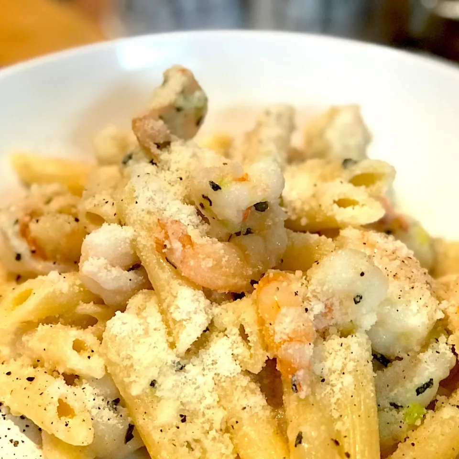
Which object lies further away from the lens, the curled prawn tail @ (287, 325) or the penne pasta @ (50, 170)?
1) the penne pasta 2) the curled prawn tail

1

Work out how far the cooked shrimp @ (212, 215) is from the camera's viewpoint.
1) 0.237 m 2) 0.141 m

1

Tell me whether the ridged penne noodle @ (169, 285) is closer to the camera than the surface at (59, 215).
1) Yes 2) No

1

how far away is the surface at (181, 249) from the camera in this shot
1) 0.231 m 2) 0.129 m 3) 0.741 m 4) 0.414 m

1

Please verify whether the lens is less than 0.22 m from the surface at (264, 49).
1) No 2) Yes

1

What is the distance between the camera and the surface at (223, 88)?
1) 0.365 m 2) 0.171 m

1

Can you estimate how far the ridged penne noodle @ (169, 285) is from the penne pasta @ (50, 170)?
1) 0.106 m 2) 0.201 m

1

